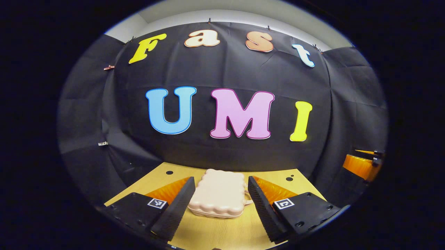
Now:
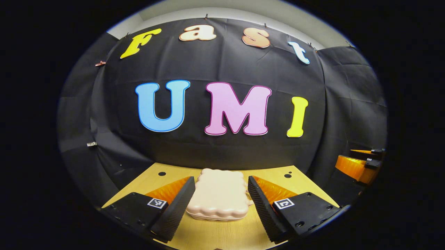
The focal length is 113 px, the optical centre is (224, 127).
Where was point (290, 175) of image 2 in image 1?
[291, 178]
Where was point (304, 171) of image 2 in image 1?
[307, 175]
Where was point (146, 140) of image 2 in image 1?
[156, 141]
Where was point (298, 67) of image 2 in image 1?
[302, 70]
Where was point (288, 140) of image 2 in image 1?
[291, 144]
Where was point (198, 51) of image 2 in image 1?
[203, 58]
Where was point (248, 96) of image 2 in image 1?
[251, 102]
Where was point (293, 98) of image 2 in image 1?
[297, 103]
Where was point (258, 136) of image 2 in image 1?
[261, 140]
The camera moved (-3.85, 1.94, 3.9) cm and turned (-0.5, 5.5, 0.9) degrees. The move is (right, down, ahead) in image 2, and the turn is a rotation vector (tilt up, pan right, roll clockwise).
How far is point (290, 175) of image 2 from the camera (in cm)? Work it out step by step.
In image 1: (291, 178)
Lens distortion: too large to triangulate
Estimated depth ≈ 66.0 cm
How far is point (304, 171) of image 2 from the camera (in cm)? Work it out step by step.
In image 1: (307, 175)
Lens distortion: too large to triangulate
Estimated depth ≈ 79.9 cm
